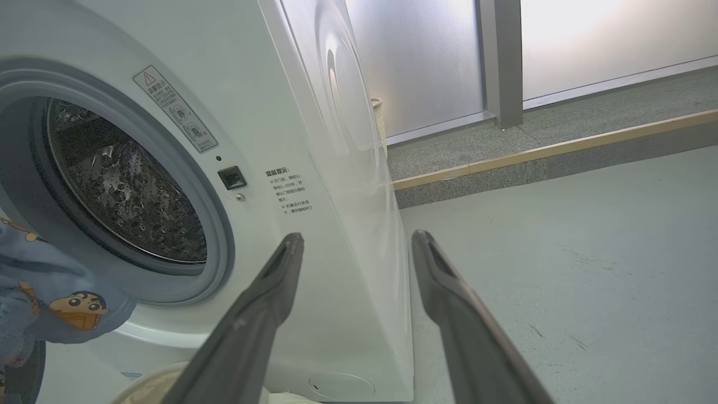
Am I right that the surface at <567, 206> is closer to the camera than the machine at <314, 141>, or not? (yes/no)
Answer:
No.
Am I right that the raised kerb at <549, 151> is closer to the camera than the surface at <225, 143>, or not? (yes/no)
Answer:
No.
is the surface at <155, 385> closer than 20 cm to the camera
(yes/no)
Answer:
No.
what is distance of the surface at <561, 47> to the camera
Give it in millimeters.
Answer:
1006 mm.
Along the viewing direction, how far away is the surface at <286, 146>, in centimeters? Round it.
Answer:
23 cm.
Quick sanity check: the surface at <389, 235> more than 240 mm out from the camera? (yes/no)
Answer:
Yes.
